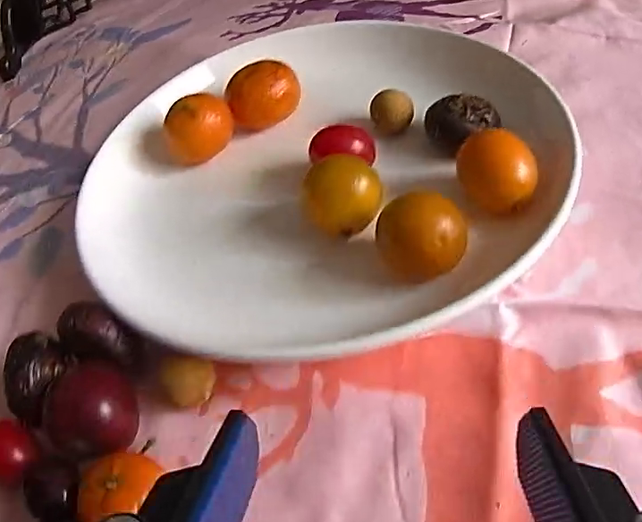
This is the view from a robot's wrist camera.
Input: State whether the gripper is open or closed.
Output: The gripper is open.
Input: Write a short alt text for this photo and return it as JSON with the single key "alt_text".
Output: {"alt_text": "Assorted small fruits on a white plate and beside it on a pink patterned tablecloth, with gripper jaws in the foreground"}
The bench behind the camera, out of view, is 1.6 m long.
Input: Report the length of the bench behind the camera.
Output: The bench behind the camera is 1.6 m long.
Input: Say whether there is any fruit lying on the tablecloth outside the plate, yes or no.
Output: Yes, there is.
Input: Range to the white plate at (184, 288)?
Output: ~0.250 meters
